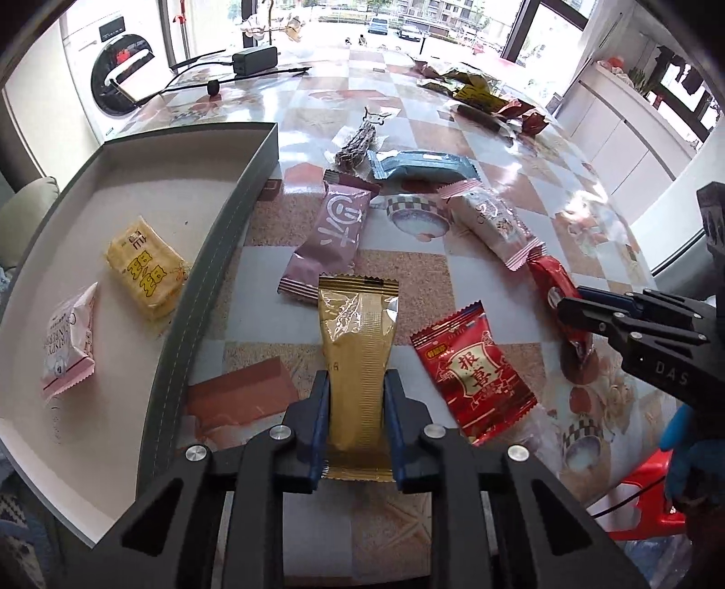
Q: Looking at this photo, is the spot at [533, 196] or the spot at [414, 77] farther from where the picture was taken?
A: The spot at [414, 77]
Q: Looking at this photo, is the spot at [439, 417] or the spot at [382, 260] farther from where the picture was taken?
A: The spot at [382, 260]
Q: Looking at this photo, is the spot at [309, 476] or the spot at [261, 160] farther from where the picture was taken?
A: The spot at [261, 160]
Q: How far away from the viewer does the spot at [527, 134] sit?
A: 317 millimetres
